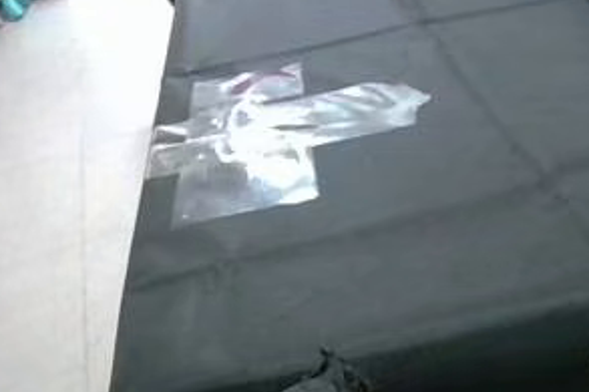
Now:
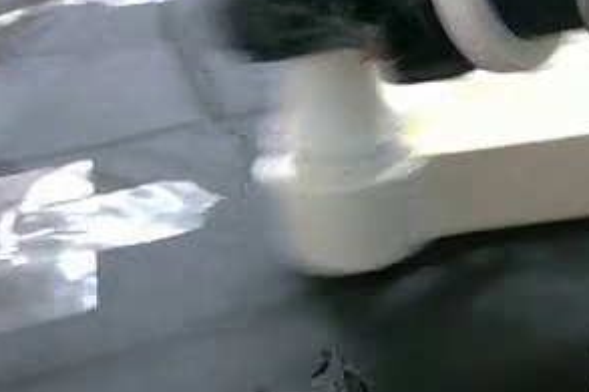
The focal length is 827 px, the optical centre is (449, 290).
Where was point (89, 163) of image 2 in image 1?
[302, 65]
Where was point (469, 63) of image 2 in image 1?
moved
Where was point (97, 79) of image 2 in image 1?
out of view
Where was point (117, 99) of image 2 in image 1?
[321, 7]
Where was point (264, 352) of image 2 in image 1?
[486, 238]
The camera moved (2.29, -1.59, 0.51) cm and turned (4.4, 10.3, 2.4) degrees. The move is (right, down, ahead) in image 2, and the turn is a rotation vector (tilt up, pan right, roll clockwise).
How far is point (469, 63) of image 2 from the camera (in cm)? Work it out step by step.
Same point in image 1: it moved, so can't triangulate
Estimated depth ≈ 23.4 cm
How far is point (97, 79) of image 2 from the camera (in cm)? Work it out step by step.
Same point in image 1: out of view, so can't triangulate
Estimated depth ≈ 52.8 cm
